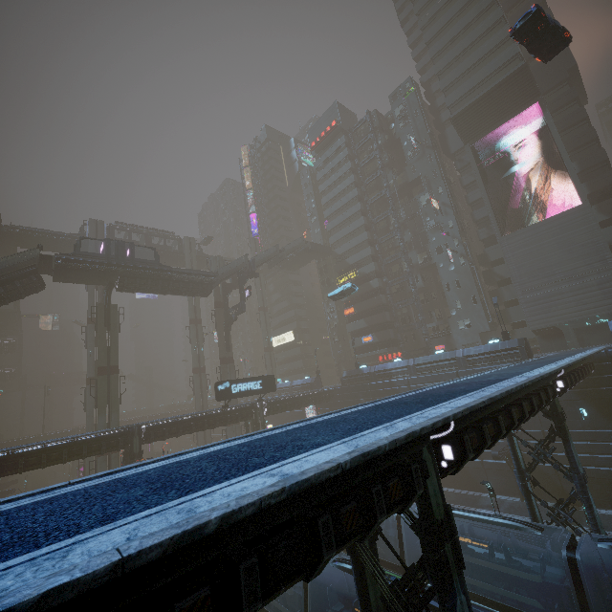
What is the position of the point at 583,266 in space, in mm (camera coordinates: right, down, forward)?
(30639, -4377, 33750)

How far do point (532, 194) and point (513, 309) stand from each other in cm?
2612

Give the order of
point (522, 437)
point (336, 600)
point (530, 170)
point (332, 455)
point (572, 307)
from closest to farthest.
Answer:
point (332, 455), point (336, 600), point (522, 437), point (572, 307), point (530, 170)

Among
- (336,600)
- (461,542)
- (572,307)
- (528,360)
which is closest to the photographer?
(336,600)

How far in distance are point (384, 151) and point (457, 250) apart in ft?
78.7

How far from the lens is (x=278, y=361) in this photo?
7725 cm

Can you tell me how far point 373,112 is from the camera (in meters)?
57.9

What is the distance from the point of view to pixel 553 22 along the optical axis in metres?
19.0

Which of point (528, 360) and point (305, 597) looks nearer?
point (305, 597)

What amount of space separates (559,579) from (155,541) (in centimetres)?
1939

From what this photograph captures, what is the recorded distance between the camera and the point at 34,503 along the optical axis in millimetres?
4676

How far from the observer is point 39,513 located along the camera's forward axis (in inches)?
161

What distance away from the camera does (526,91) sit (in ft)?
123

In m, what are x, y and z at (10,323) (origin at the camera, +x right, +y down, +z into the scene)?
(-70.12, 4.19, 72.50)

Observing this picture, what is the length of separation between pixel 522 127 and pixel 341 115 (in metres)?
32.3

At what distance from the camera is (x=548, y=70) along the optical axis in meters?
39.3

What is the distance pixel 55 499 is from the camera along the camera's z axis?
4.69 m

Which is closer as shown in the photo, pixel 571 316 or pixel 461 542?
pixel 461 542

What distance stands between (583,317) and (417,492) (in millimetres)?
39315

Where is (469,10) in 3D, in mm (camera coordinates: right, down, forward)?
(22095, -40108, 41469)

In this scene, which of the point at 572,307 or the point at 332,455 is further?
the point at 572,307

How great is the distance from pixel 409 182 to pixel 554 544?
49316 millimetres

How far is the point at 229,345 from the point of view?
47.5m
